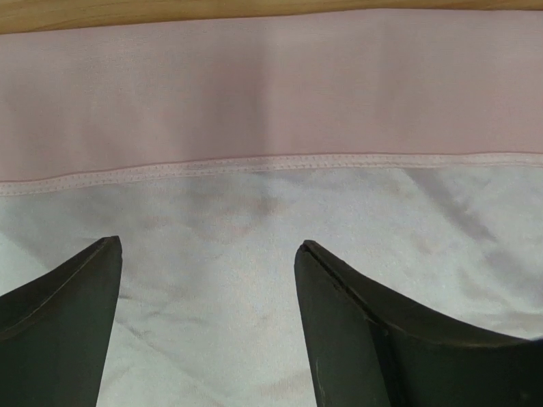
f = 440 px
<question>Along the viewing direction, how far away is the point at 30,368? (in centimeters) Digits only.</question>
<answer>7.2</answer>
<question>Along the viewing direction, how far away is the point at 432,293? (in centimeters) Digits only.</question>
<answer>25.3</answer>
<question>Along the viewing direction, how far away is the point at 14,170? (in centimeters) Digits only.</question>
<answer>20.2</answer>
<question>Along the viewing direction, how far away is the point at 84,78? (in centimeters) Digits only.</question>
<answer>19.5</answer>
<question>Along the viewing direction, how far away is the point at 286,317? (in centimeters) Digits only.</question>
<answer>24.5</answer>
